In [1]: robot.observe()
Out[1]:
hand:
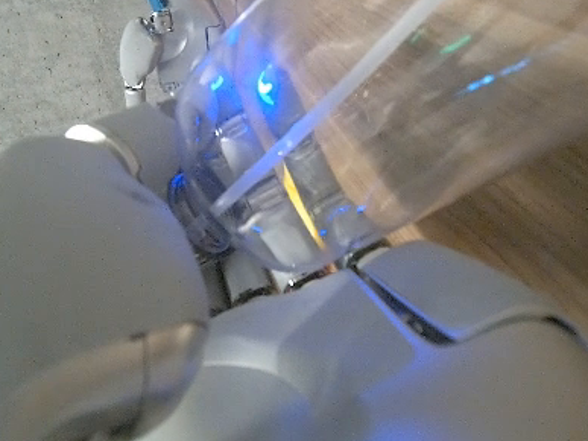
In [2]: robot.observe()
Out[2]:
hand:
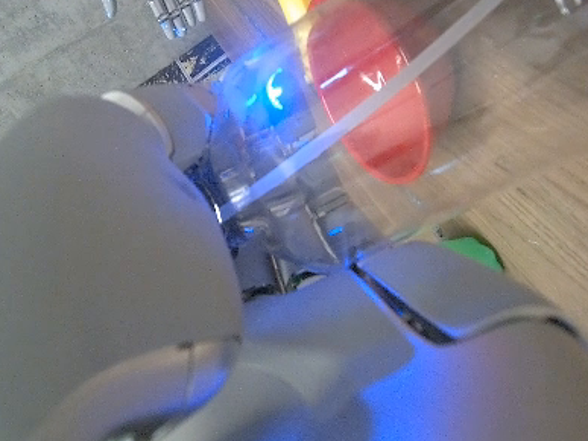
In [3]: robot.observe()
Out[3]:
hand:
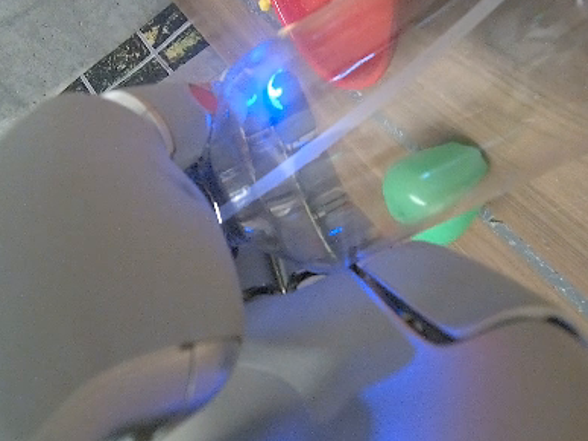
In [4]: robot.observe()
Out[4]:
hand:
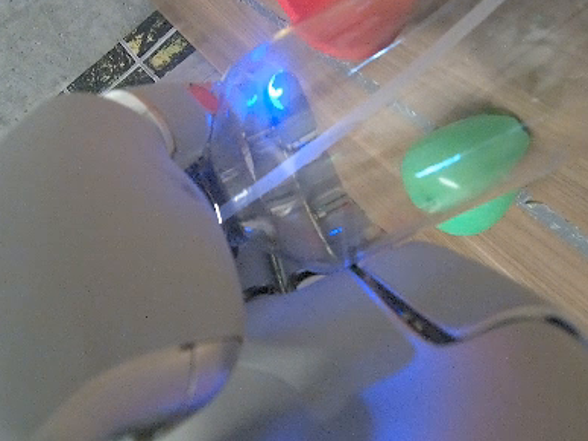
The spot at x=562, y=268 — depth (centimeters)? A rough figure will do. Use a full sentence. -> Along the camera's viewing axis, the spot at x=562, y=268 is 30 centimetres out.
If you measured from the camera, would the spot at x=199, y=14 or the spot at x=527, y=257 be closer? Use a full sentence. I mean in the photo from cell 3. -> Looking at the spot at x=199, y=14 and the spot at x=527, y=257, the camera sits closer to the spot at x=527, y=257.
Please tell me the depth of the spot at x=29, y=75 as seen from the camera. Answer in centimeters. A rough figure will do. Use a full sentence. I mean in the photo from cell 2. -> Seen from the camera, the spot at x=29, y=75 lies at a depth of 80 centimetres.
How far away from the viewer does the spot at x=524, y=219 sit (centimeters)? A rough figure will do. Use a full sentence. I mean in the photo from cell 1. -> The spot at x=524, y=219 appears at a camera distance of 15 centimetres.
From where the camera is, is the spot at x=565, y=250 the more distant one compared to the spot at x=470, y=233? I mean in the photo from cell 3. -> No.
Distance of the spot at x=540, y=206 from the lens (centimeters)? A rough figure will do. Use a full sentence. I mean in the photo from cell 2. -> The distance between the lens and the spot at x=540, y=206 is 26 centimetres.
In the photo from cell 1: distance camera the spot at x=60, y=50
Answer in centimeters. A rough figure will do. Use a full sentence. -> The scene depth at the spot at x=60, y=50 is 69 centimetres.
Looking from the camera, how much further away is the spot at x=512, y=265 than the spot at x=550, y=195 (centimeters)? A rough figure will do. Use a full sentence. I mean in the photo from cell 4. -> The range offset of the spot at x=512, y=265 beyond the spot at x=550, y=195 is 8 centimetres.
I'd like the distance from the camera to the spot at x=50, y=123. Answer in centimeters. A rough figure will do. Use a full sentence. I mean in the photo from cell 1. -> The spot at x=50, y=123 lies at roughly 77 centimetres from the camera.
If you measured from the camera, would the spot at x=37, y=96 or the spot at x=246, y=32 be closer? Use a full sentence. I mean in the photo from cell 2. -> Of the spot at x=37, y=96 and the spot at x=246, y=32, the shallower in depth is the spot at x=246, y=32.
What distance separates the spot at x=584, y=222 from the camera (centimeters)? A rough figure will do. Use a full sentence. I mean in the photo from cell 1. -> The camera is separated from the spot at x=584, y=222 by 13 centimetres.
